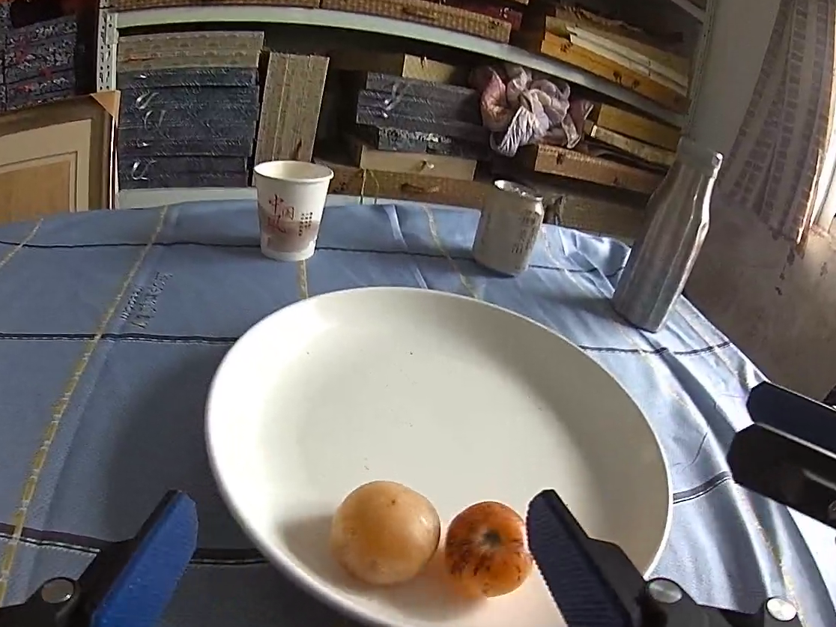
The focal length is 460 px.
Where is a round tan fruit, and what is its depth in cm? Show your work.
Position in the image: (386, 535)
Endpoints: (340, 504), (427, 562)
Size in the image = sqrt((427 - 340)^2 + (562 - 504)^2) = 105 px
Real size: about 4.2 cm
Depth = focal length * real size / size in the image = 460 * 4.2 / 105 = 18.4 cm
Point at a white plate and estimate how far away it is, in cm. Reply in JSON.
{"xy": [448, 396], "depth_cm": 29.2}
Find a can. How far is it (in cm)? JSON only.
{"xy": [506, 234], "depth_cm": 43.8}
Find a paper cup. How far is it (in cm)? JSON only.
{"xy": [290, 190], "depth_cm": 37.3}
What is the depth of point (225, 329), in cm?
32.3
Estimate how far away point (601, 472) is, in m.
0.246
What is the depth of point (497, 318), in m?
0.330
